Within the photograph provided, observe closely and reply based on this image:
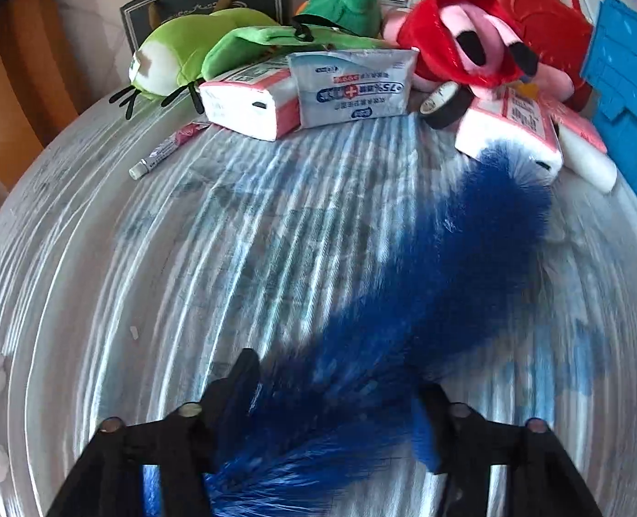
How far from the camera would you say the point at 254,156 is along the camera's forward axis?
0.660 feet

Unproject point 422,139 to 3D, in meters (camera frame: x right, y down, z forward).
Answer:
(0.088, -0.103, 0.214)

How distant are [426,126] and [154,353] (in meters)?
0.273

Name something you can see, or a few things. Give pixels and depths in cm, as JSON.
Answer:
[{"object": "blue feather duster", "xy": [415, 302], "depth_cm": 13.1}]

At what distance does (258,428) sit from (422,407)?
67mm

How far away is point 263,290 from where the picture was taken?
140 mm

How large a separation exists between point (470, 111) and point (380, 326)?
0.581 ft

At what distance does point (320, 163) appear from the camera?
0.634 feet

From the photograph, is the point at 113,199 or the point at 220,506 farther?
the point at 113,199

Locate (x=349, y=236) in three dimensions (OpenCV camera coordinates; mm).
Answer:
(17, -13, 158)

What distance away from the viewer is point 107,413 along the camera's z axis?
0.100 m

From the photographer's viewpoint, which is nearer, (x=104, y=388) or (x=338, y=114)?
(x=104, y=388)

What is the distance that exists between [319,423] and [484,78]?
25.4 centimetres

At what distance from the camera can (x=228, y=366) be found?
4.66 inches

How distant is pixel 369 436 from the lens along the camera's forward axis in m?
0.100

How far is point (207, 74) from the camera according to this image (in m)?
0.196

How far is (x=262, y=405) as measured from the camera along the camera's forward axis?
0.352 feet

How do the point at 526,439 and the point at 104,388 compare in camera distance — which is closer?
the point at 526,439
